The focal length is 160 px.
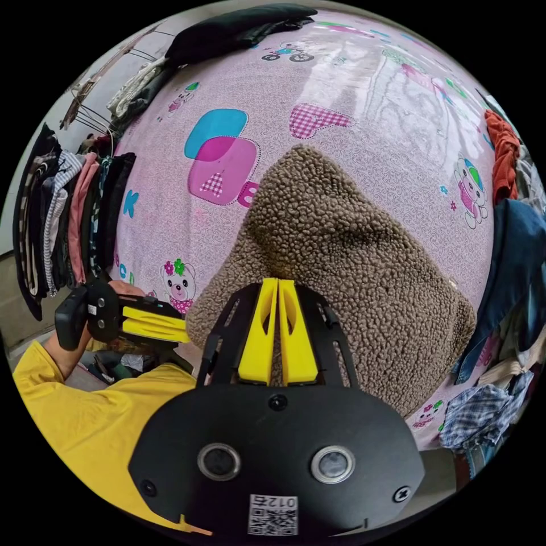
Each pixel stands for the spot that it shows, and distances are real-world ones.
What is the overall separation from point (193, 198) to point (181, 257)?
0.122m

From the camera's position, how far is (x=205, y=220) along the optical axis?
0.267 m

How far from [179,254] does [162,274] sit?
0.081 m

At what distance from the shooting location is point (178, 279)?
1.016 feet

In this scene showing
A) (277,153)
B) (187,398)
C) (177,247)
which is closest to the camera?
(187,398)

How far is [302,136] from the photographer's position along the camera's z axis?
7.53 inches

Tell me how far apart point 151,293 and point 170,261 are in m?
0.127

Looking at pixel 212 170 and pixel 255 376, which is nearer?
pixel 255 376

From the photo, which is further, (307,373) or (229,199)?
(229,199)

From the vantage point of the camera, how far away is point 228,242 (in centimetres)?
26.0

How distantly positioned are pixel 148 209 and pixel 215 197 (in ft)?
0.716

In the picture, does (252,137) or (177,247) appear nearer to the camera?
(252,137)

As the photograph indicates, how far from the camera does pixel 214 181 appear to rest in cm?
24.7

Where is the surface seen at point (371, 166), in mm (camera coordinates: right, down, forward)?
(143, -163, 173)

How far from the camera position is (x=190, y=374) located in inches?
14.29

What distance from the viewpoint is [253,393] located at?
4.6cm

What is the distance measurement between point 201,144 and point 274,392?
399 mm

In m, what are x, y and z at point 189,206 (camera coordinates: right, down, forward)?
(-0.165, -0.141, 0.270)

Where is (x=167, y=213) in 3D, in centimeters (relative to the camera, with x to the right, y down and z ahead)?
(-23.3, -14.2, 28.9)

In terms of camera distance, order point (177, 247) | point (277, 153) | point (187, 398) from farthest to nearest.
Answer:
1. point (177, 247)
2. point (277, 153)
3. point (187, 398)

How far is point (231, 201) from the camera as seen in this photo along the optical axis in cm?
24.5

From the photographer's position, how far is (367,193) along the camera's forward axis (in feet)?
0.604

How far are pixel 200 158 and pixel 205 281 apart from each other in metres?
0.246
